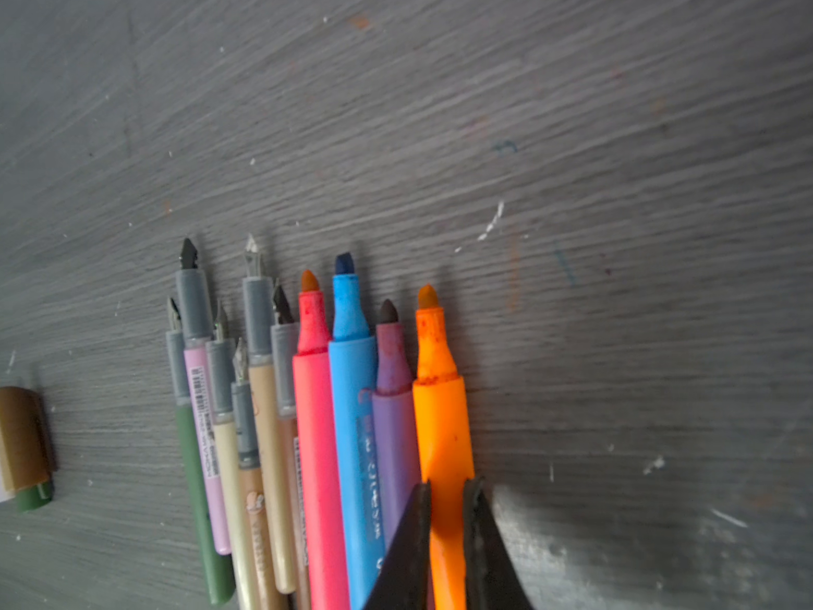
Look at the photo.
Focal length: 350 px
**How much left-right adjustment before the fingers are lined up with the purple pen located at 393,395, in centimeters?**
1.6 left

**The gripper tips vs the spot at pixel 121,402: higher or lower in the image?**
lower

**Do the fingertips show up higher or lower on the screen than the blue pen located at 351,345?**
lower

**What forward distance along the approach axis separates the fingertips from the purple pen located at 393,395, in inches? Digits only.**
0.7

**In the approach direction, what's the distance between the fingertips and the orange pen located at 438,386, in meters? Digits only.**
0.014

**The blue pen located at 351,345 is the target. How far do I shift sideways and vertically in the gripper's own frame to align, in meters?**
0.030 left, then 0.028 up

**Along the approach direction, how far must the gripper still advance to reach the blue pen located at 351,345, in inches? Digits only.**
1.1

